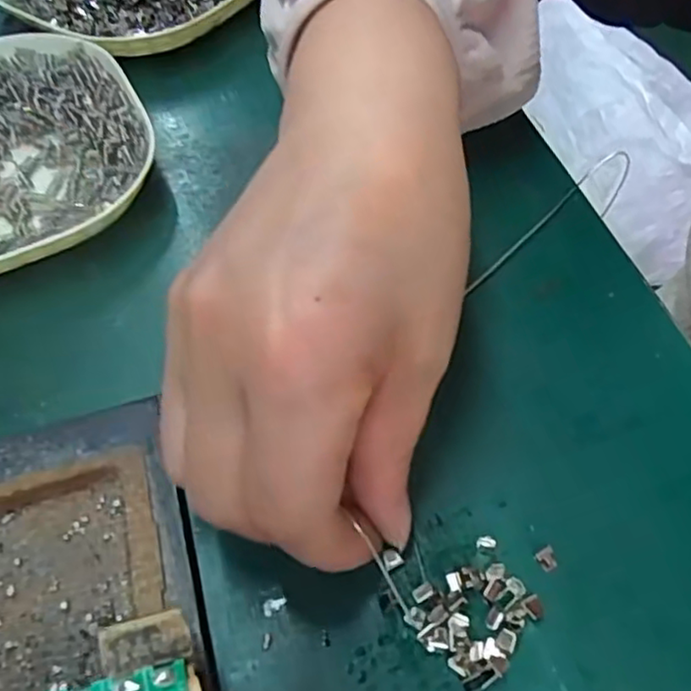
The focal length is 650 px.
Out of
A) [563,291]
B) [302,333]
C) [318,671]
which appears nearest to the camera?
[302,333]

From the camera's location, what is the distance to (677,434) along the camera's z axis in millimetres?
206

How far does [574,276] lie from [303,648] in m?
0.161

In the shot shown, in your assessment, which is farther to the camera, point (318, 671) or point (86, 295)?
point (86, 295)

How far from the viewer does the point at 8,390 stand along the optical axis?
8.93 inches

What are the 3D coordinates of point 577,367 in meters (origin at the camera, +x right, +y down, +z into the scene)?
(0.080, 0.007, 0.223)

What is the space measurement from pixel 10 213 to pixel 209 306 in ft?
0.541

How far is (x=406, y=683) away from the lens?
0.173 m

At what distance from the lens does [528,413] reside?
0.702ft

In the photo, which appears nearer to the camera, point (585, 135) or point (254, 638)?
point (254, 638)

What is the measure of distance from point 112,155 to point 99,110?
0.098ft

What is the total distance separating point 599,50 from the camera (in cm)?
73.2

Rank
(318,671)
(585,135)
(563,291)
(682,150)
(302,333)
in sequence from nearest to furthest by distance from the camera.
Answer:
1. (302,333)
2. (318,671)
3. (563,291)
4. (682,150)
5. (585,135)

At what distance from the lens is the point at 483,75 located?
22.8 cm

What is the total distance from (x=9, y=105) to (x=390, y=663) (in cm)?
27.8

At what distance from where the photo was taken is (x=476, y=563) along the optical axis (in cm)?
18.8

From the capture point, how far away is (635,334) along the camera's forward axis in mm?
230

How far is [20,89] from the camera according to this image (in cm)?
29.9

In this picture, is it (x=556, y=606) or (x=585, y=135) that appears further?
(x=585, y=135)

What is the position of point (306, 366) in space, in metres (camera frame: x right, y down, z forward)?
(-0.008, 0.004, 0.137)

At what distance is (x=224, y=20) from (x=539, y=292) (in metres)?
0.220

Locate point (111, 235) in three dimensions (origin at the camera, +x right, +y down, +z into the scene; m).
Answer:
(-0.091, -0.043, 0.257)

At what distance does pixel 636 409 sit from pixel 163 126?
23.4 centimetres
